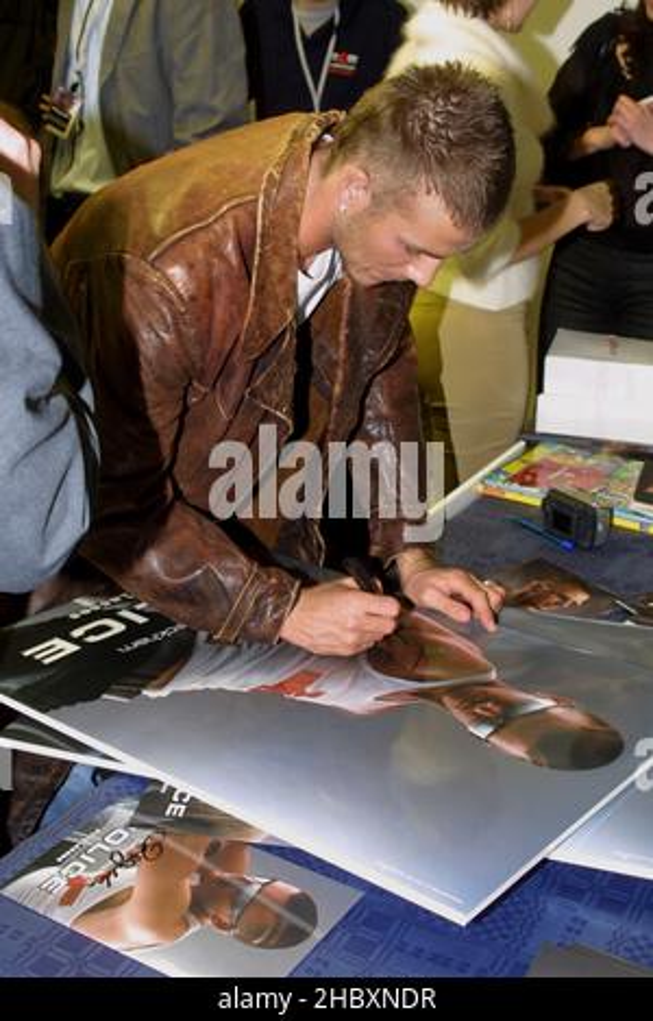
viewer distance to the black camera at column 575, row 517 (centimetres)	260
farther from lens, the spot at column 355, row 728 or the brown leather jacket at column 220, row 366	brown leather jacket at column 220, row 366
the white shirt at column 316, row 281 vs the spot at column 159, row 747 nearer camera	spot at column 159, row 747
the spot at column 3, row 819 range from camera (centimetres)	238
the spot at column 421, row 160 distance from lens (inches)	93
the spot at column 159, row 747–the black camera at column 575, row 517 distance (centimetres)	77
